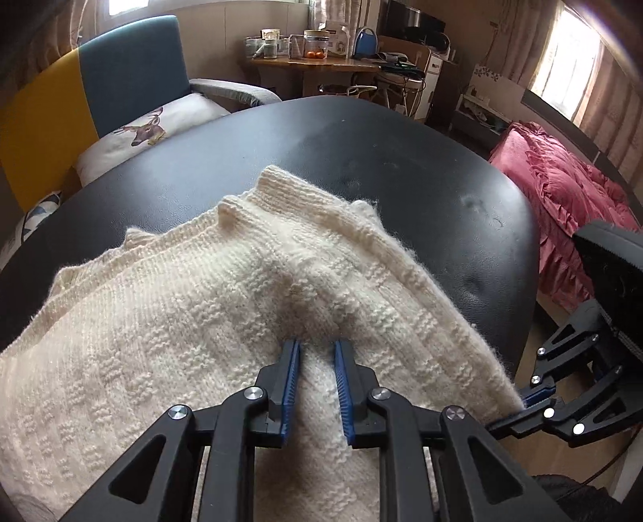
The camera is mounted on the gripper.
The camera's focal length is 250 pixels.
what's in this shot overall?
Two black gripper arms with blue tips are at a cream knit garment on a black padded surface, with a chair, a cluttered desk and a pink-covered bed in the room behind.
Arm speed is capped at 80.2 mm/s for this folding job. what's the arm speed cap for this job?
The arm speed cap is 80.2 mm/s.
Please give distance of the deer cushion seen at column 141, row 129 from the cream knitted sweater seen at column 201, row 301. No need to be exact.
690 millimeters.
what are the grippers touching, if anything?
looks like the cream knit fabric
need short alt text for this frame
Black grippers with blue tips over a cream knit on a black padded surface.
